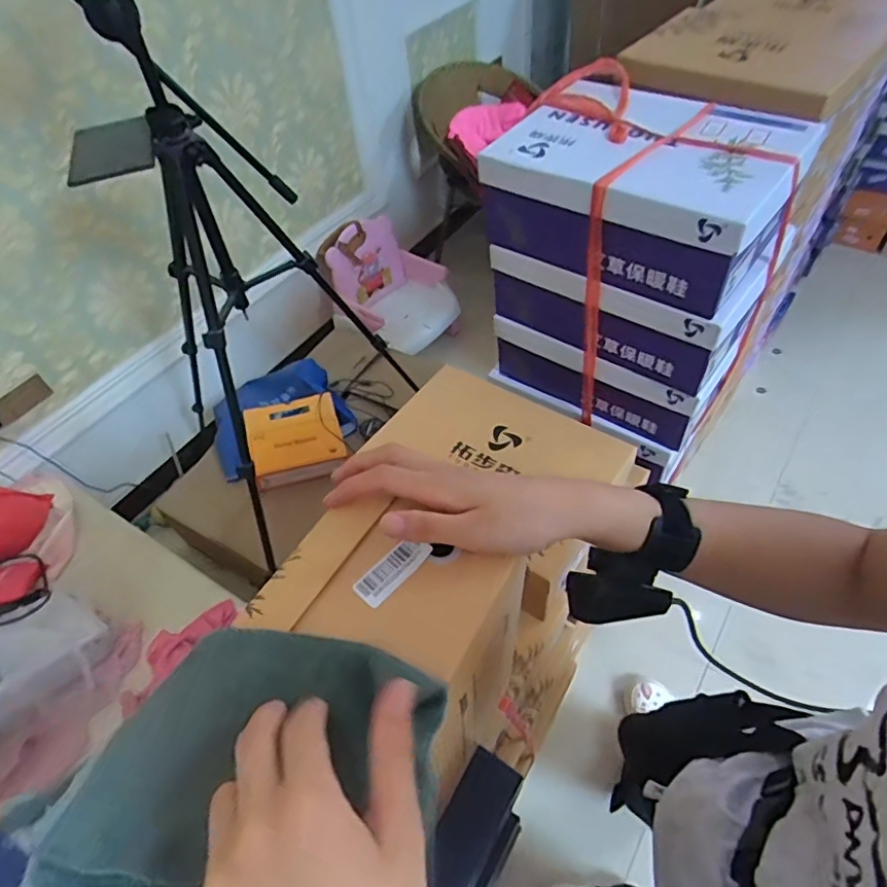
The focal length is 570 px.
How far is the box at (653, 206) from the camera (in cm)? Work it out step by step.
Opposite edges: (491, 143), (767, 241)
Physical span ≈ 36.6 cm
Span in the image = sqrt((767 - 491)^2 + (241 - 143)^2) = 293 px
Distance = focal length * physical span / span in the image = 570 * 36.6 / 293 = 71.2 cm
